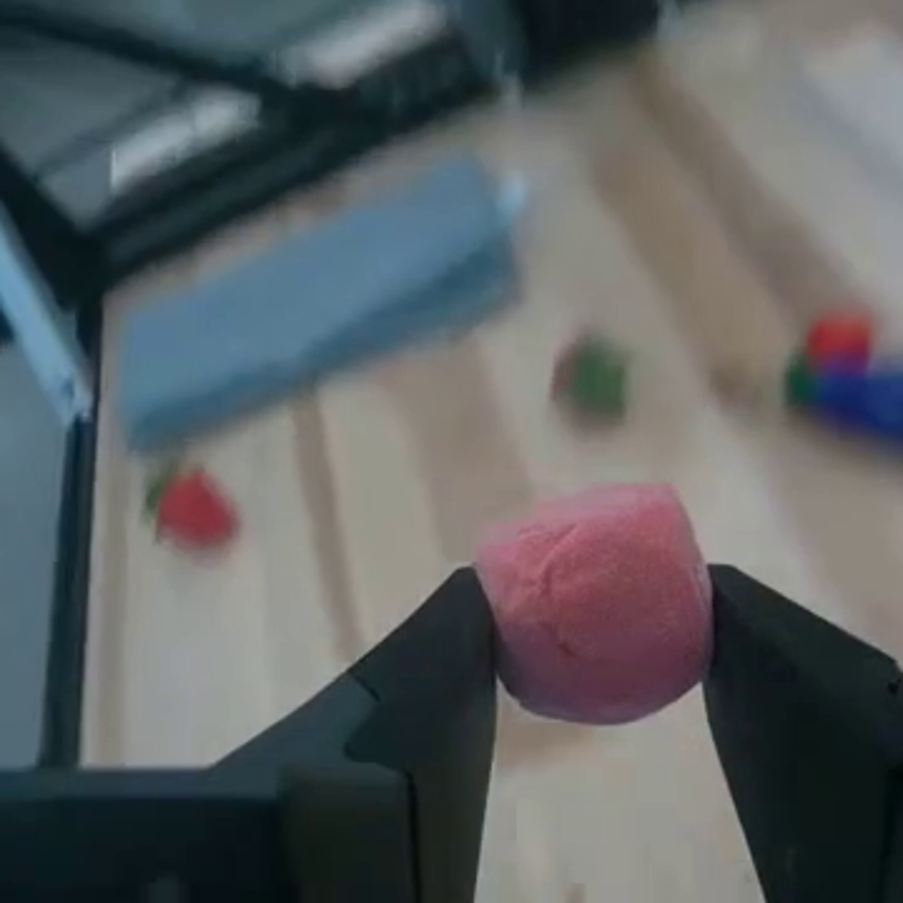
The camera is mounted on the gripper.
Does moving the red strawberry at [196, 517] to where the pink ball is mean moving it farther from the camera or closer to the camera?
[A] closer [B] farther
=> A
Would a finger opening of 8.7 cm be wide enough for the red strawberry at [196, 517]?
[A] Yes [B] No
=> A
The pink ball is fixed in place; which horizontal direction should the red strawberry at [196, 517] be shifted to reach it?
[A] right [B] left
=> A
